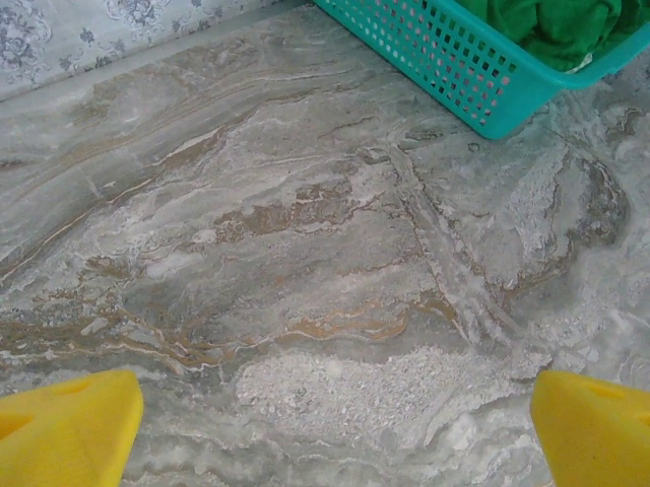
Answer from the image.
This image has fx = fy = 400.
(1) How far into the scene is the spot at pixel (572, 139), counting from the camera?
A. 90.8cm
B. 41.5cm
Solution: B.
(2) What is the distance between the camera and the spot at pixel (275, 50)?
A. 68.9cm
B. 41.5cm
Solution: B.
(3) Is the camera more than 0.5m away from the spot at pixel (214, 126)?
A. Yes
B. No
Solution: B.
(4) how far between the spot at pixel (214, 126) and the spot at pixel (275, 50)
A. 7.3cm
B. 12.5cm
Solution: B.
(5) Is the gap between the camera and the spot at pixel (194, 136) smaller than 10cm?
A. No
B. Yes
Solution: A.
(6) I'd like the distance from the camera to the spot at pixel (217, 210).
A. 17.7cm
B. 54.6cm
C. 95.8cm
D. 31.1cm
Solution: D.
